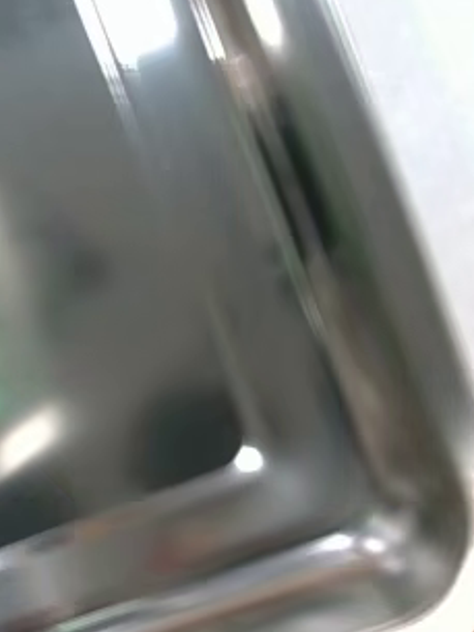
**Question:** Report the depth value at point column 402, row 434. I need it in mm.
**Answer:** 229 millimeters

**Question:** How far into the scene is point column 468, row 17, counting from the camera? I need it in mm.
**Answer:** 237 millimeters

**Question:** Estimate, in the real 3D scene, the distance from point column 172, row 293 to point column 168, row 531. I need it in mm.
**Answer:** 71 millimeters

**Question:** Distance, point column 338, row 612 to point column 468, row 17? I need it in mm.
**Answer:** 168 millimeters

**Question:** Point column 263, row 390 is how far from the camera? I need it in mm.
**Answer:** 238 millimeters

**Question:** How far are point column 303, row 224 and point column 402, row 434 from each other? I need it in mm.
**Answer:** 64 millimeters

